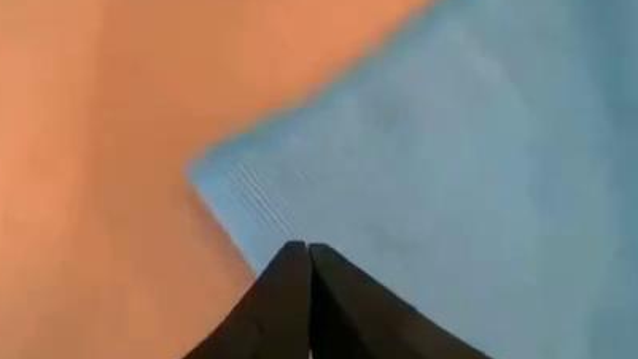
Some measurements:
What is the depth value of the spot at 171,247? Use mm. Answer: Approximately 131 mm.
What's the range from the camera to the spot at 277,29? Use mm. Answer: Approximately 162 mm.
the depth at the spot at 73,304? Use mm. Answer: Approximately 121 mm.
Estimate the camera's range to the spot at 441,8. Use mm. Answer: Approximately 177 mm.
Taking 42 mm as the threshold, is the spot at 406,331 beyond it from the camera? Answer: Yes.
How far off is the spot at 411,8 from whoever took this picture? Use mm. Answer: Approximately 175 mm.
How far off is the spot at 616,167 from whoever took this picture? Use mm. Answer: Approximately 168 mm.
